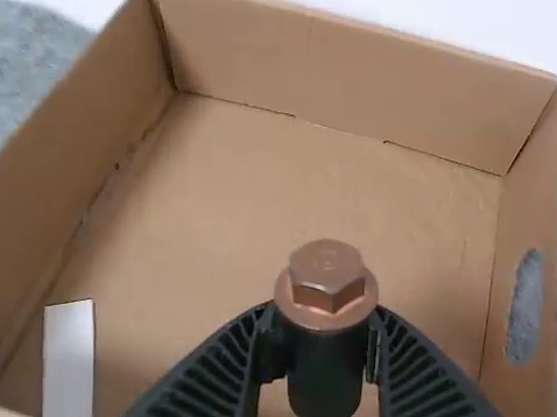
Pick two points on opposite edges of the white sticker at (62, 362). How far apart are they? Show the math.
Real size ≈ 1.9 cm
Endpoints: (43, 362), (93, 363)
Apparent size = √((93 - 43)² + (363 - 362)²) = 50 px
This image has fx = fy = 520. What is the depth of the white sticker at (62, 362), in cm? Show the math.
Distance = focal length · real size / apparent size = 520 · 1.9 / 50 = 19.8 cm
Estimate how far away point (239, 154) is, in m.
0.279
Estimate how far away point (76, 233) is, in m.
0.239
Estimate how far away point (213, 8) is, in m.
0.245
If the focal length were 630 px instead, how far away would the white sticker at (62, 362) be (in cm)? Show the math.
Distance = focal length · real size / apparent size = 630 · 1.9 / 50 = 23.9 cm
